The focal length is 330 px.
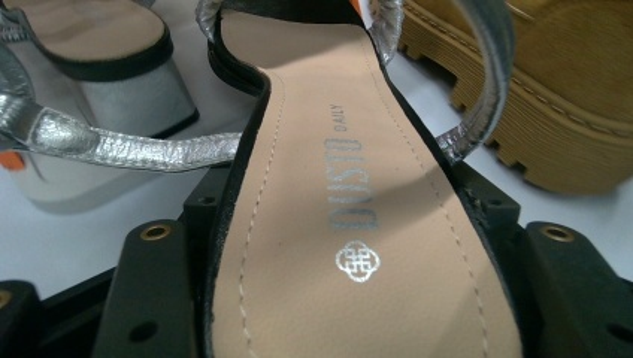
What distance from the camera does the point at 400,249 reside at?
5.8 cm

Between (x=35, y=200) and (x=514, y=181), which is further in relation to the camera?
(x=514, y=181)

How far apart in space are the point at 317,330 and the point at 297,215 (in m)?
0.022

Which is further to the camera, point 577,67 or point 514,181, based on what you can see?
point 514,181

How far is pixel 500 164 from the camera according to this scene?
20.2 centimetres

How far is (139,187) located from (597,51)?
229mm

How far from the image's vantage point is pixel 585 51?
0.497ft

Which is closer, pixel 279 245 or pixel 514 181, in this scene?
pixel 279 245

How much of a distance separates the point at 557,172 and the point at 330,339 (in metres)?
0.186

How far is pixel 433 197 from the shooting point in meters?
0.068

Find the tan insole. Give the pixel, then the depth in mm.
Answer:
[351, 224], 61 mm

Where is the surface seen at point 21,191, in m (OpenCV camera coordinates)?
(-0.134, 0.006, 0.146)

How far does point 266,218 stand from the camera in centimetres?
6.2

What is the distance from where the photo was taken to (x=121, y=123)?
154 millimetres

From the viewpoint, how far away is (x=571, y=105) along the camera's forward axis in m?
0.162

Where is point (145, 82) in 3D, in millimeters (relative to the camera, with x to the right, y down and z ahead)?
(-78, -44, 146)

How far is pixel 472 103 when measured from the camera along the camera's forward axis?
0.210 meters

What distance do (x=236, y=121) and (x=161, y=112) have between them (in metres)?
0.040
